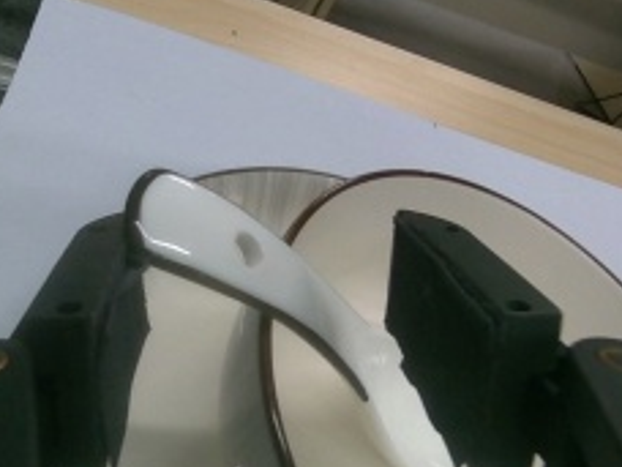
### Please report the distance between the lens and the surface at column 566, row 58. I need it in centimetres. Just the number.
230.1

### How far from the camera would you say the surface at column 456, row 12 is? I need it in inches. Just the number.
62.0

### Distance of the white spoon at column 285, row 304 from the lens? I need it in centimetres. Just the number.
9.9

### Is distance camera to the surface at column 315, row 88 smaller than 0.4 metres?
yep

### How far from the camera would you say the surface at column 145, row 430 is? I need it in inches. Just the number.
6.3

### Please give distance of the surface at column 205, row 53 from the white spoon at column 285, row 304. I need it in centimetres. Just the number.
20.4

